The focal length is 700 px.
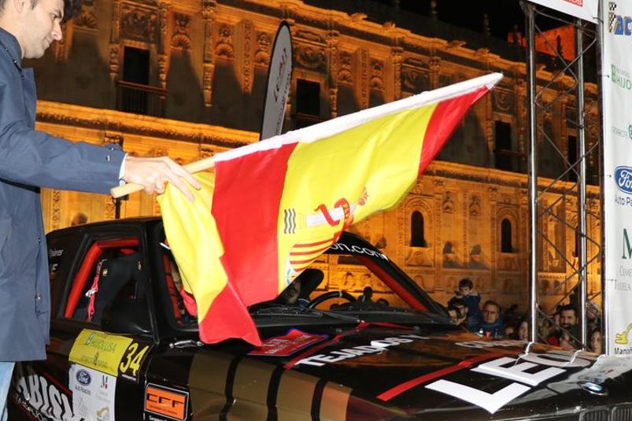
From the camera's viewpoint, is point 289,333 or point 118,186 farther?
point 289,333

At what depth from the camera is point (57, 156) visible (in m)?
2.15

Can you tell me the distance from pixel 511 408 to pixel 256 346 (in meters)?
1.12

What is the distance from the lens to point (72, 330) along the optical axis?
13.4ft

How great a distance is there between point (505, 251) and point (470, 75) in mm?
8200

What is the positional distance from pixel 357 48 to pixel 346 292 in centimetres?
2543

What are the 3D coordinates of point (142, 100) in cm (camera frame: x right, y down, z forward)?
(-573, -365, 2413)

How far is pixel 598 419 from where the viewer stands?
2565 millimetres

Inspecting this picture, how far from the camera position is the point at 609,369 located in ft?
9.67

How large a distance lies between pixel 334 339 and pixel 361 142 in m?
0.89

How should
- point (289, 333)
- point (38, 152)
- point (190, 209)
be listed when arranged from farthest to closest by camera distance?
point (289, 333), point (190, 209), point (38, 152)

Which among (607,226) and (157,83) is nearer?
(607,226)

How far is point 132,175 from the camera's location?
86.3 inches

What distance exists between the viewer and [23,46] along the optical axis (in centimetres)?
254

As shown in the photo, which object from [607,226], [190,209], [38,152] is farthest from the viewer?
[607,226]

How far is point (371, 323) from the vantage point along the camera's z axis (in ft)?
11.8

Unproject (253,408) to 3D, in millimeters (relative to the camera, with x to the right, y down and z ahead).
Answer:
(-234, 750, 2650)

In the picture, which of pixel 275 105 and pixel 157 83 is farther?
pixel 157 83

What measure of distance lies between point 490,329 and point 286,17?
1903 centimetres

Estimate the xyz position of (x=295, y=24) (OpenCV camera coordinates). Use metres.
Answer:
(-0.74, -7.03, 27.12)

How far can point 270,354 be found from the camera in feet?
9.41

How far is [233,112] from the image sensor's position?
25413mm

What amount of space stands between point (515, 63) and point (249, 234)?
3276cm
